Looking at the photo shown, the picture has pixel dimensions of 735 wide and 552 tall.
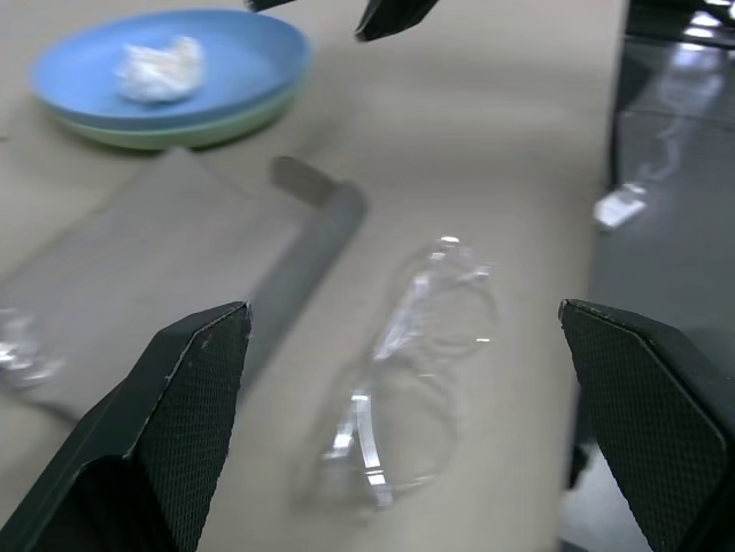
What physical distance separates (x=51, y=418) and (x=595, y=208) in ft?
0.969

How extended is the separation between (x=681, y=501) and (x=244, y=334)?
0.080 m

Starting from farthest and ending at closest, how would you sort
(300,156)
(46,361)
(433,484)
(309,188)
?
(300,156), (309,188), (46,361), (433,484)

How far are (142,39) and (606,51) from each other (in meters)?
0.410

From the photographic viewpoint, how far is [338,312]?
8.53 inches

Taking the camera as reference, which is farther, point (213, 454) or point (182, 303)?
point (182, 303)

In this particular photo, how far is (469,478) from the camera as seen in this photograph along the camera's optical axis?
16.7 centimetres

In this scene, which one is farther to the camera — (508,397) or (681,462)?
(508,397)

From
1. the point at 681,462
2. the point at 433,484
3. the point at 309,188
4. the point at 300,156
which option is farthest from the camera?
the point at 300,156

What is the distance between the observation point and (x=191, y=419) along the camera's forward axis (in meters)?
0.069

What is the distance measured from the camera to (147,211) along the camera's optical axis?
0.239 metres

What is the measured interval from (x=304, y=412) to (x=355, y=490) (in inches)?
1.44

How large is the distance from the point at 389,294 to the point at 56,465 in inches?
6.92

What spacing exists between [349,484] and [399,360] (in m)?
0.056

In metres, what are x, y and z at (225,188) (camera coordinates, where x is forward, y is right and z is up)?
(0.270, -0.086, 0.054)

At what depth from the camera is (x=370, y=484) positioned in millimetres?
165

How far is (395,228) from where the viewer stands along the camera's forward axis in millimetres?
254

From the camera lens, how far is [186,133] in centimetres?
27.5

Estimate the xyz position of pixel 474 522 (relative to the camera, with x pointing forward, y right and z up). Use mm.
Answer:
(158, 37, -86)

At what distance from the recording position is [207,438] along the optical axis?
0.075 meters

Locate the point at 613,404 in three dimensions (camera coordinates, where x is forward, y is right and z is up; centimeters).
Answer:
(8.0, 4.4, -2.2)

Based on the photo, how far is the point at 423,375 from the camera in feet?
0.640
